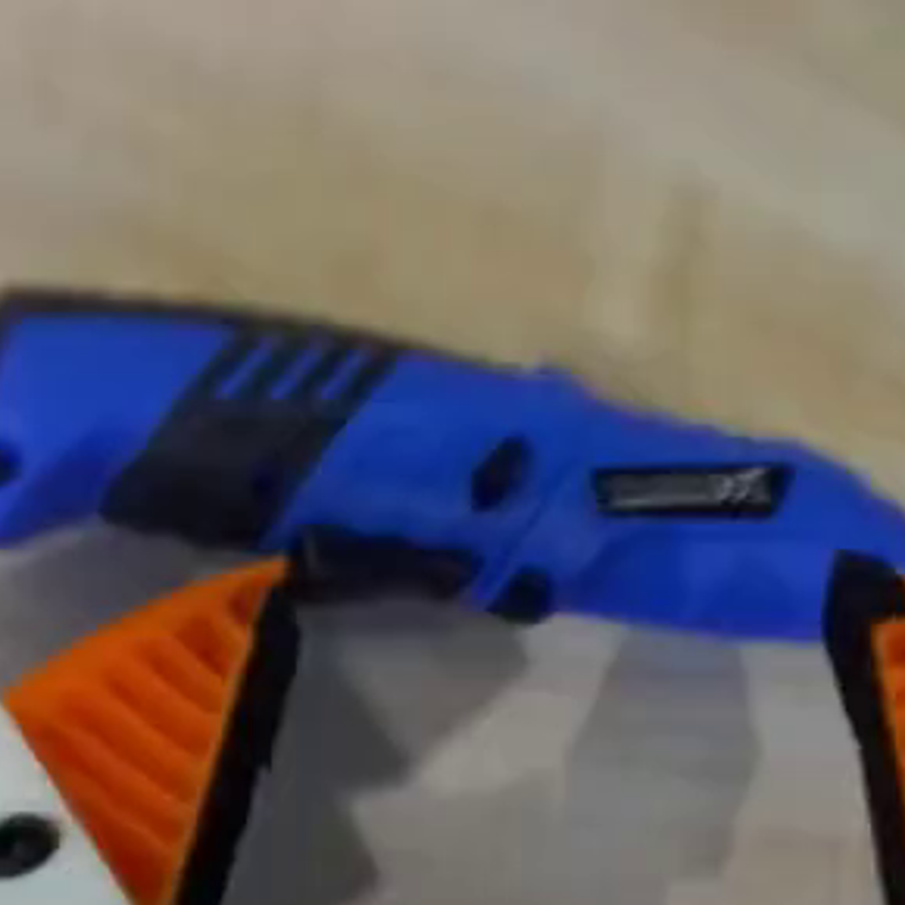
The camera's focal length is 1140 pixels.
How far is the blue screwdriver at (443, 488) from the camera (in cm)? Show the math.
Actual size ≈ 4.1 cm
Edge pixels: (430, 582), (462, 359)
Size in pixels = √((462 - 430)² + (582 - 359)²) = 225 px
Distance = focal length × actual size / size in pixels = 1140 × 4.1 / 225 = 20.8 cm
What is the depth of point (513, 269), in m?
0.256
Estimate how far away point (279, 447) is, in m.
0.195
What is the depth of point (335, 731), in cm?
23.5
